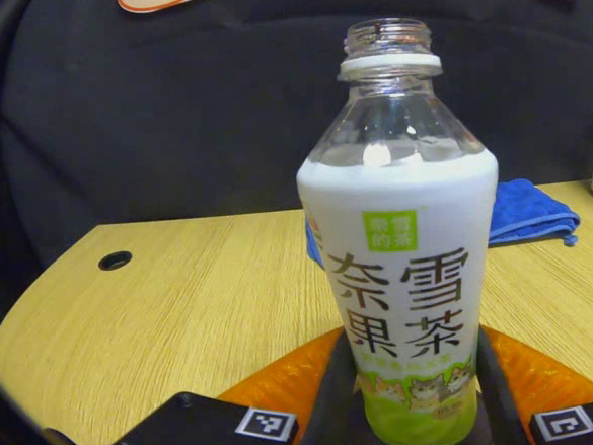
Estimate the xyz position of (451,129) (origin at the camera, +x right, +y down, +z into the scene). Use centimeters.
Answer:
(3.9, -2.8, 7.4)

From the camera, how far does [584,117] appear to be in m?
0.356

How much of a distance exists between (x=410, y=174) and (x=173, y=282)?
34.4 cm

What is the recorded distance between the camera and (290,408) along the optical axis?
8.7 cm

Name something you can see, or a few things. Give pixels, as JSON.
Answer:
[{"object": "uncapped water bottle", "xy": [401, 262]}]

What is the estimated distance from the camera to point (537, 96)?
35.9 cm

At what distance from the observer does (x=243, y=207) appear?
520 millimetres

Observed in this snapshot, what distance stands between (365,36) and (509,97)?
43.6 centimetres

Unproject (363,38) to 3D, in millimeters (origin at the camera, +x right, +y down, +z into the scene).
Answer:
(15, -62, 80)

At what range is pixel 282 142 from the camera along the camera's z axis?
1.511ft

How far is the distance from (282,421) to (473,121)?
18.86 inches

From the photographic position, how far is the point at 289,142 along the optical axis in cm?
45.9

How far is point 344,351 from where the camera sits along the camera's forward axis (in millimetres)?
122

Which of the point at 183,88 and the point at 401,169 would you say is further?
the point at 183,88

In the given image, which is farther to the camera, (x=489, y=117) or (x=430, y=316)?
(x=489, y=117)

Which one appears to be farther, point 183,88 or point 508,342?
point 183,88

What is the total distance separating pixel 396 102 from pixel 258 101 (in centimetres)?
39.5

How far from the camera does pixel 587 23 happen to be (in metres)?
0.265
